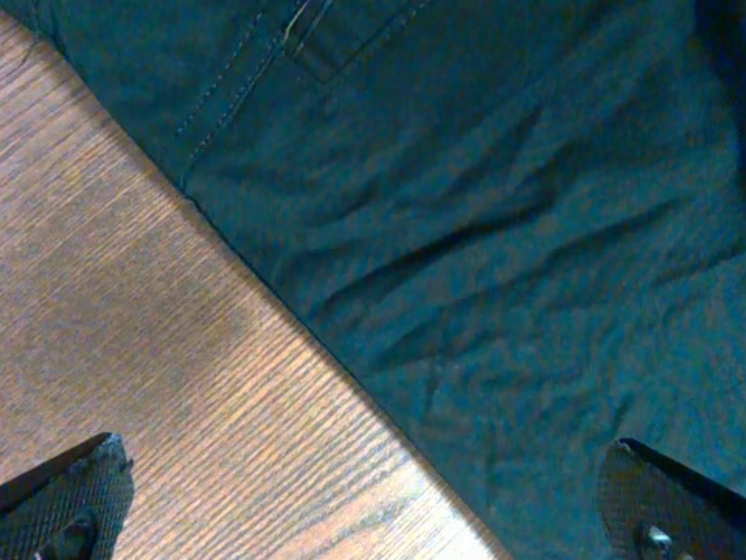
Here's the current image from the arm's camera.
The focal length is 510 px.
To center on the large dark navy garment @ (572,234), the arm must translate right.
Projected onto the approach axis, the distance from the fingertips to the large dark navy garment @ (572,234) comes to 4.9 in.
